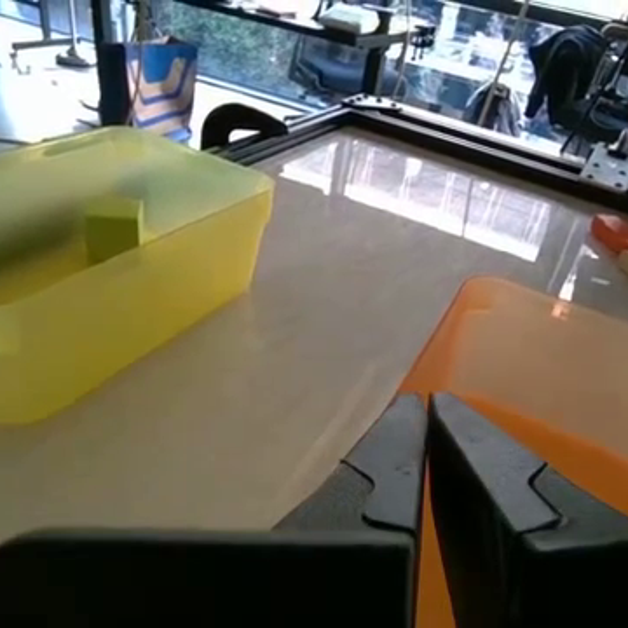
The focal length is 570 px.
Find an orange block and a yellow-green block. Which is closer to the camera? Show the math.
Orange block: at (616, 232), depth ≈ 50.6 cm
Yellow-green block: at (116, 211), depth ≈ 28.5 cm
Comparison: 28.5 < 50.6
Closer: yellow-green block
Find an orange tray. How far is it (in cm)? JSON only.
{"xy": [611, 398], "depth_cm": 27.4}
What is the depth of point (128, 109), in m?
2.585
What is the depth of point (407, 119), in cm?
69.5
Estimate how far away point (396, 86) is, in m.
2.816
